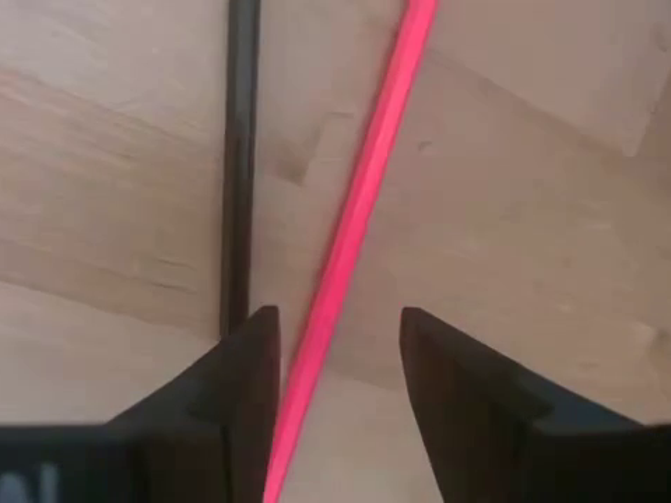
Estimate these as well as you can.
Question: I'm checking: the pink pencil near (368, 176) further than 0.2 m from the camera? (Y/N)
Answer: N

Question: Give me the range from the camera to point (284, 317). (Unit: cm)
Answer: 12 cm

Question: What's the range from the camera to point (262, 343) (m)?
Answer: 0.08 m

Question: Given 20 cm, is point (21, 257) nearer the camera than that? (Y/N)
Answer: Y

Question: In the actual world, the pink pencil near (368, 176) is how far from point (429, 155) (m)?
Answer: 0.02 m

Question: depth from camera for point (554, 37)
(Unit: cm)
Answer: 14 cm

